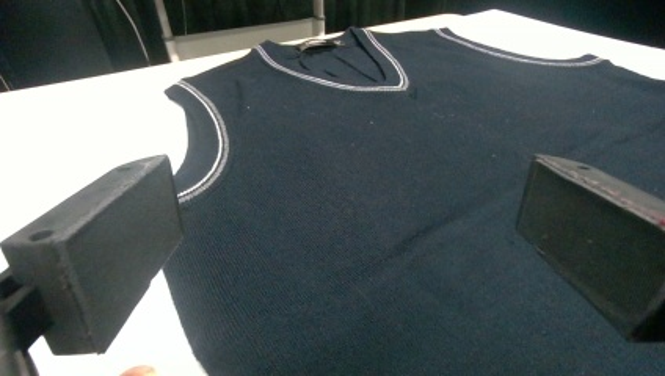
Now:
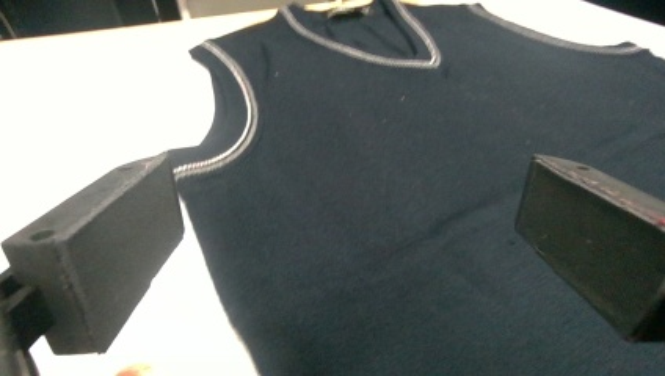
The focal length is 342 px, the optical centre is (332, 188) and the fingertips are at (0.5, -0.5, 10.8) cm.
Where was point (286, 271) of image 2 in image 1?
[249, 298]
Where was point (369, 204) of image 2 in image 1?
[336, 226]
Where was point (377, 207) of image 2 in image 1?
[343, 229]
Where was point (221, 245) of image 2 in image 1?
[187, 276]
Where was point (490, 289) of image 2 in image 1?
[456, 303]
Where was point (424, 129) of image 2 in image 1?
[391, 150]
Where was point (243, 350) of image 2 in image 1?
out of view
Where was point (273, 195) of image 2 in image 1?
[240, 223]
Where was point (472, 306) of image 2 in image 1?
[439, 321]
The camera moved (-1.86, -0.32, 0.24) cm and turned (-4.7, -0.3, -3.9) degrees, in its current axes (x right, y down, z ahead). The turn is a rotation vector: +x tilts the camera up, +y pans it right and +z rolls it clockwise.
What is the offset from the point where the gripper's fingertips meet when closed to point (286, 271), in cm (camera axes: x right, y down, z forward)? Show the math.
Match in image 1: (249, 298)
Lens distortion: small
With the camera's turn undone = (249, 298) rotated by (4.7, 0.3, 3.9) degrees = (247, 262)
Disparity in x = 247 - 286 = -39 px
Pixels from centre = 247 - 332 = -85 px
Depth = (focal length × move right - pixels from centre × move ahead) / disparity = (342 × (-1.86) - (-85) × 0.24) / (-39) = (-636.12 - (-20.4)) / (-39) = -615.72 / (-39) = 15.8 cm
Right of the camera = (x - centre x) × depth / focal length = (286 - 332) × 15.8 / 342 = -2.1 cm
Down from the camera = (y - centre y) × depth / focal length = (271 - 188) × 15.8 / 342 = 3.8 cm
From the fingertips = (right, down, depth) - fingertips = (-2.1, 3.8, 15.8) - (0.5, -0.5, 10.8) = (-2.6, 4.3, 5.0) cm
Between the fingers? no
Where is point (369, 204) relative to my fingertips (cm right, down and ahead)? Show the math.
Match in image 1: (336, 226)
Lens distortion: small
With the camera's turn undone = (336, 226) rotated by (4.7, 0.3, 3.9) degrees = (336, 198)
Disparity in x = 336 - 369 = -33 px
Pixels from centre = 336 - 332 = 4 px
Depth = (focal length × move right - pixels from centre × move ahead) / disparity = (342 × (-1.86) - 4 × 0.24) / (-33) = (-636.12 - 0.96) / (-33) = -637.08 / (-33) = 19.3 cm
Right of the camera = (x - centre x) × depth / focal length = (369 - 332) × 19.3 / 342 = 2.1 cm
Down from the camera = (y - centre y) × depth / focal length = (204 - 188) × 19.3 / 342 = 0.9 cm
From the fingertips = (right, down, depth) - fingertips = (2.1, 0.9, 19.3) - (0.5, -0.5, 10.8) = (1.6, 1.4, 8.5) cm
Between the fingers? no
